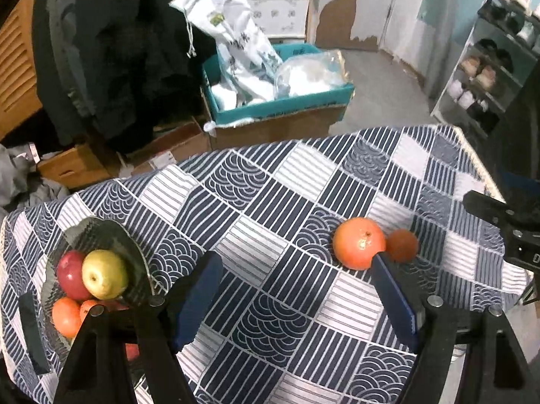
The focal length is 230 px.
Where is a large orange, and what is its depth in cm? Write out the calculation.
Position in the image: (358, 239)
Edge pixels: (340, 262), (375, 222)
Size in the image = sqrt((375 - 340)**2 + (262 - 222)**2) = 53 px
Real size ~ 6.4 cm
Depth = focal length * real size / size in the image = 230 * 6.4 / 53 = 27.8 cm
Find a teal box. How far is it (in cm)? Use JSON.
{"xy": [337, 96], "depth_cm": 53.5}
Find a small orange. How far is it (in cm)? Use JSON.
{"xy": [402, 242], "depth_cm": 27.3}
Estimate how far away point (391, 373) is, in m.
0.188
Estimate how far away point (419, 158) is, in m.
0.396
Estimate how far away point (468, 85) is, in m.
0.835
